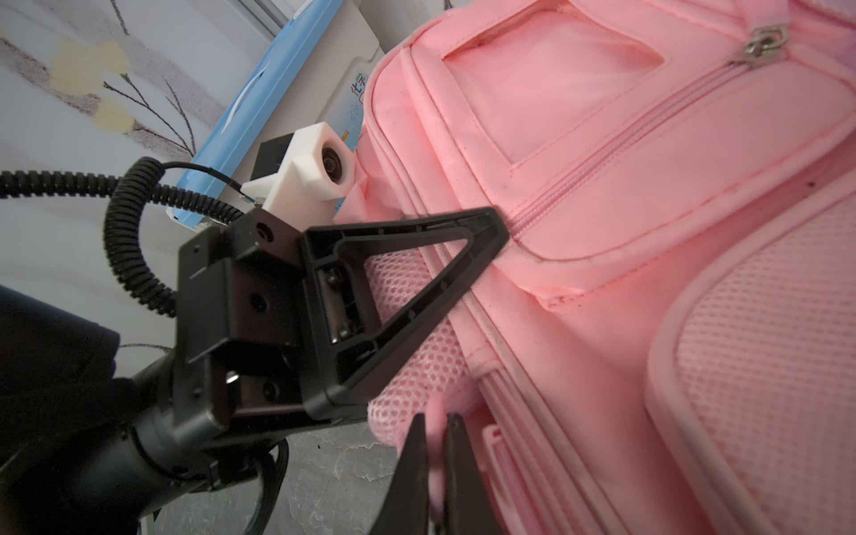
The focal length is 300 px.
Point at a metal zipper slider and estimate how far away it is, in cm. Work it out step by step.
Position in the image: (759, 52)
Endpoints: (750, 39), (775, 60)
Apparent size = sqrt((775 - 750)**2 + (60 - 39)**2) = 33 px
Real size ~ 1.2 cm
Depth = focal length * real size / apparent size = 300 * 1.2 / 33 = 10.9 cm
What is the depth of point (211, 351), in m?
0.088
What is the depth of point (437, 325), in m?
0.116
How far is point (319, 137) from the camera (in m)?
0.162
